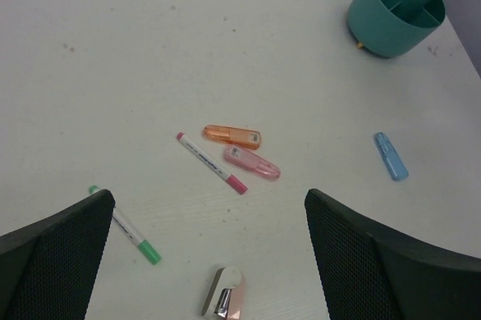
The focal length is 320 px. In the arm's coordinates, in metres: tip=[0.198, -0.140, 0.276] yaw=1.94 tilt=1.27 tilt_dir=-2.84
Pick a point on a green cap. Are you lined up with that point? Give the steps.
Green cap: at (149, 252)
Where the gripper would land if lowered vertically: (162, 268)
Gap right in the image ≈ -0.017 m
Gap up in the image ≈ 0.017 m
Image right, in the arm's axes = (cos(yaw), sin(yaw)) = (cos(1.94), sin(1.94)) = (-0.361, 0.933)
Image up, in the arm's axes = (-sin(yaw), cos(yaw)) = (-0.933, -0.361)
Move = gap right * image right + gap up * image up = -0.017 * (-0.361, 0.933) + 0.017 * (-0.933, -0.361) = (-0.010, -0.022) m
Target = tip + move = (0.198, -0.140) + (-0.010, -0.022) = (0.188, -0.162) m
Length of the move = sqrt((-0.010)^2 + (-0.022)^2) = 0.024 m
Lined up (within 0.02 m)? 0.024 >= 0.02, so no
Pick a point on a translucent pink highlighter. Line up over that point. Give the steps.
Translucent pink highlighter: at (252, 163)
Where the gripper would land if lowered vertically: (162, 268)
Gap right in the image ≈ 0.113 m
Gap up in the image ≈ 0.142 m
Image right, in the arm's axes = (cos(yaw), sin(yaw)) = (cos(1.94), sin(1.94)) = (-0.361, 0.933)
Image up, in the arm's axes = (-sin(yaw), cos(yaw)) = (-0.933, -0.361)
Move = gap right * image right + gap up * image up = 0.113 * (-0.361, 0.933) + 0.142 * (-0.933, -0.361) = (-0.173, 0.054) m
Target = tip + move = (0.198, -0.140) + (-0.173, 0.054) = (0.025, -0.086) m
Length of the move = sqrt((-0.173)^2 + 0.054^2) = 0.181 m
Lined up before the move (within 0.02 m)? 0.181 >= 0.02, so no
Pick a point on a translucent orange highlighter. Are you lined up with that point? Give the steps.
Translucent orange highlighter: at (231, 135)
Where the gripper would land if lowered vertically: (162, 268)
Gap right in the image ≈ 0.082 m
Gap up in the image ≈ 0.182 m
Image right, in the arm's axes = (cos(yaw), sin(yaw)) = (cos(1.94), sin(1.94)) = (-0.361, 0.933)
Image up, in the arm's axes = (-sin(yaw), cos(yaw)) = (-0.933, -0.361)
Move = gap right * image right + gap up * image up = 0.082 * (-0.361, 0.933) + 0.182 * (-0.933, -0.361) = (-0.199, 0.011) m
Target = tip + move = (0.198, -0.140) + (-0.199, 0.011) = (-0.001, -0.129) m
Length of the move = sqrt((-0.199)^2 + 0.011^2) = 0.199 m
Lined up (within 0.02 m)? 0.199 >= 0.02, so no
